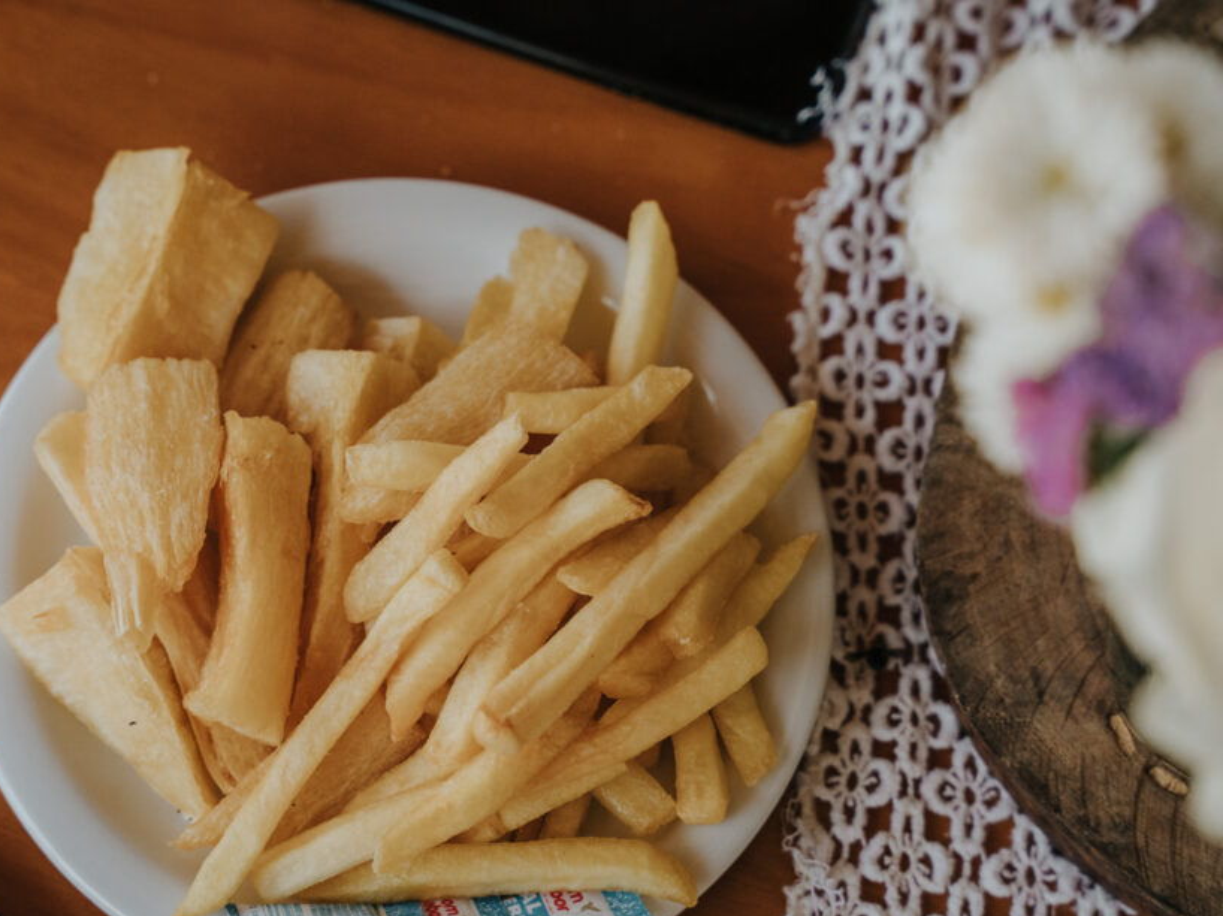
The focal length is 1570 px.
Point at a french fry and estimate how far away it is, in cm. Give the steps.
Location: (515, 871)
Opposite edges: (293, 895), (684, 865)
Span in the image = √((684 − 293)² + (895 − 865)²) = 392 px
Actual span ≈ 8.9 cm
Distance from the camera = focal length × actual span / span in the image = 1570 × 8.9 / 392 = 35.6 cm
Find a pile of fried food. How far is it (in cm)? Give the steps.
Location: (393, 565)
Opposite edges: (63, 357), (755, 779)
Span in the image = √((755 − 63)² + (779 − 357)²) = 811 px
Actual span ≈ 18.7 cm
Distance from the camera = focal length × actual span / span in the image = 1570 × 18.7 / 811 = 36.2 cm
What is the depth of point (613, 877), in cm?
36.0
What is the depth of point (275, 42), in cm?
46.6
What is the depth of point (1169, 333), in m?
0.191
